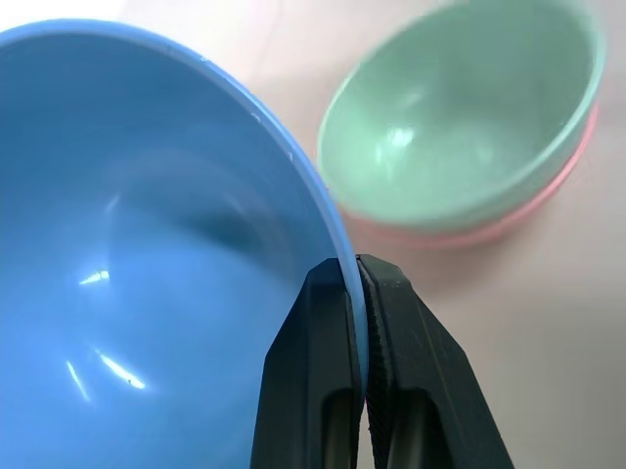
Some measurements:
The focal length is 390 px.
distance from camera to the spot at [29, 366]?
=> about 13.3 centimetres
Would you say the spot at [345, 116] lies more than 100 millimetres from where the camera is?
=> yep
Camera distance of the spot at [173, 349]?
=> about 13.4 centimetres
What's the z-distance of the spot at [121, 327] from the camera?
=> about 13.9 centimetres
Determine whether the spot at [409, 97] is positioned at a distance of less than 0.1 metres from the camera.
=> nope
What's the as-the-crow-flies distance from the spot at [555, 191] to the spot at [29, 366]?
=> about 24.1 centimetres
